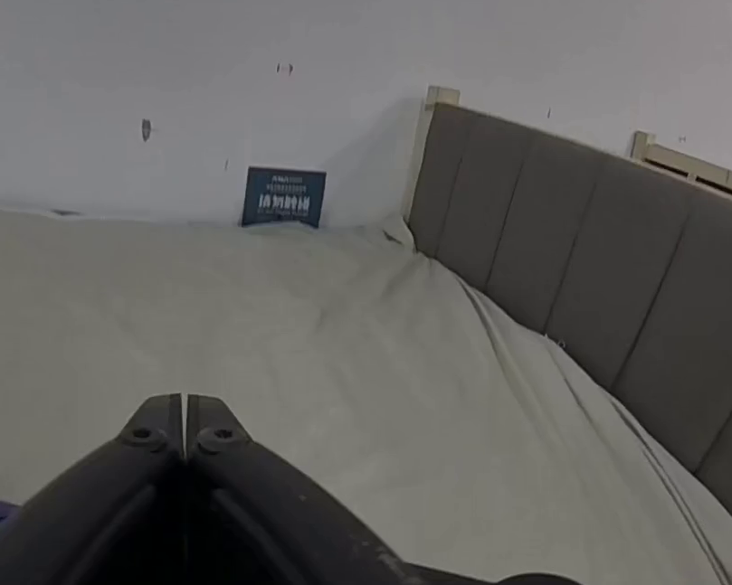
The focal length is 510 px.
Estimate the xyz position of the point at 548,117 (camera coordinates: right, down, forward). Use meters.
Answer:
(0.515, -0.434, 1.309)

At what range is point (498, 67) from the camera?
118.0cm

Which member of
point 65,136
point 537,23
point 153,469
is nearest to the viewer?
point 153,469

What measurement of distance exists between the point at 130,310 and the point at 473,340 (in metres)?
0.471

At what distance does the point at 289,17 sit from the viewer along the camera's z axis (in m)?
0.926

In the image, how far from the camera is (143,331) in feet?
1.938

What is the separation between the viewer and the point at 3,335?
19.24 inches

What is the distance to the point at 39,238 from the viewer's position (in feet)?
2.409

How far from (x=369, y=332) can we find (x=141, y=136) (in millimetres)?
605

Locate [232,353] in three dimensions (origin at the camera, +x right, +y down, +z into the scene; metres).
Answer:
(-0.155, 0.076, 0.603)

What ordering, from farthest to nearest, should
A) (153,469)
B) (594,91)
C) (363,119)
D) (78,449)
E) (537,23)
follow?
(594,91) → (537,23) → (363,119) → (78,449) → (153,469)

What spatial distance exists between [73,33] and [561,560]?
3.547ft

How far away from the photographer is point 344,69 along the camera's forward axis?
40.33 inches

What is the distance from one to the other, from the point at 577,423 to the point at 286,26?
86.8 cm

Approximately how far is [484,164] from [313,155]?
0.386 meters

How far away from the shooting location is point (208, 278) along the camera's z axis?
76.3 centimetres

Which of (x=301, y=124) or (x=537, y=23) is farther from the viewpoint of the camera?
(x=537, y=23)

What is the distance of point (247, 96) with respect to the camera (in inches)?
38.03

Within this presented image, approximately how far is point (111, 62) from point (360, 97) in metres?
0.535

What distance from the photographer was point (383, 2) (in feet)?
3.250

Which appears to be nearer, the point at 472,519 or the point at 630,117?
the point at 472,519

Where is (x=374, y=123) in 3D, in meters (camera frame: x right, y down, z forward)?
(0.028, -0.369, 1.108)

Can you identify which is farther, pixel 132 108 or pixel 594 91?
pixel 594 91
